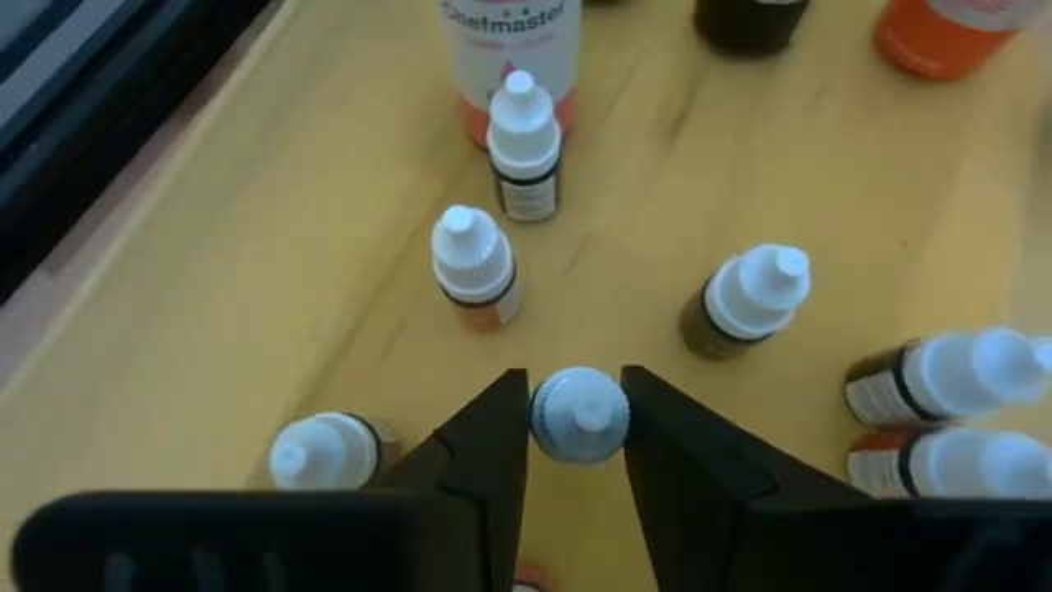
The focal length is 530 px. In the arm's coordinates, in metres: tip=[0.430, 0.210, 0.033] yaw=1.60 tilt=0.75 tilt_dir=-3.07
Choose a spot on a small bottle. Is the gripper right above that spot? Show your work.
Small bottle: at (743, 306)
Where the gripper would land: (578, 394)
Error right in the picture ≈ 0.032 m
Error up in the picture ≈ 0.014 m
Picture right, in the arm's axes = (cos(yaw), sin(yaw)) = (cos(1.60), sin(1.60)) = (-0.029, 1.000)
Picture up, in the arm's axes = (-sin(yaw), cos(yaw)) = (-1.000, -0.029)
Move = error right · picture right + error up · picture up = 0.032 · (-0.029, 1.000) + 0.014 · (-1.000, -0.029) = (-0.015, 0.032) m
New position = tip + move = (0.430, 0.210) + (-0.015, 0.032) = (0.415, 0.242) m
Distance to move = √((-0.015)² + 0.032²) = 0.035 m
Lined up (within 0.02 m)? 0.035 ≥ 0.02, so no
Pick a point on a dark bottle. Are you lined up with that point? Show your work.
Dark bottle: at (747, 27)
Where the gripper would land: (578, 394)
Error right in the picture ≈ 0.055 m
Error up in the picture ≈ 0.111 m
Picture right, in the arm's axes = (cos(yaw), sin(yaw)) = (cos(1.60), sin(1.60)) = (-0.029, 1.000)
Picture up, in the arm's axes = (-sin(yaw), cos(yaw)) = (-1.000, -0.029)
Move = error right · picture right + error up · picture up = 0.055 · (-0.029, 1.000) + 0.111 · (-1.000, -0.029) = (-0.113, 0.052) m
New position = tip + move = (0.430, 0.210) + (-0.113, 0.052) = (0.317, 0.262) m
Distance to move = √((-0.113)² + 0.052²) = 0.124 m
Lined up (within 0.02 m)? 0.124 ≥ 0.02, so no
